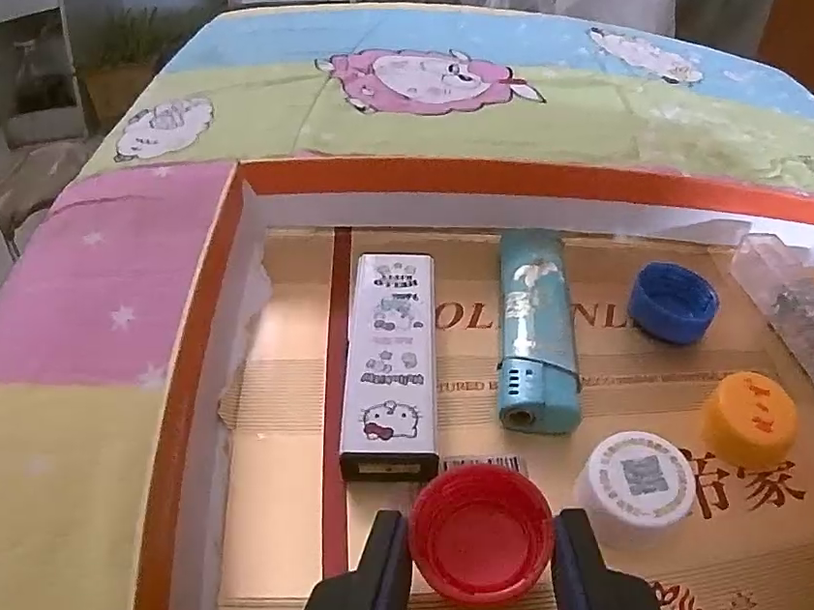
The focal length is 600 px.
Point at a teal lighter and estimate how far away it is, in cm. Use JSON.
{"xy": [540, 385], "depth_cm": 15.9}
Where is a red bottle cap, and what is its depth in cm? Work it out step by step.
Location: (481, 525)
Opposite edges: (481, 464), (481, 604)
Apparent span = 604 - 464 = 140 px
Real span ≈ 3.0 cm
Depth = focal length × real span / apparent span = 600 × 3.0 / 140 = 12.9 cm
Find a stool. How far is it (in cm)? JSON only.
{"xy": [41, 171], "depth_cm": 84.4}
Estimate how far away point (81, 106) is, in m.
1.296
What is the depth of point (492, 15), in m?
0.424
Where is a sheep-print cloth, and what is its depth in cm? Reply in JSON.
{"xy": [3, 595], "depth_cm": 10.8}
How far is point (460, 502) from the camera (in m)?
0.123
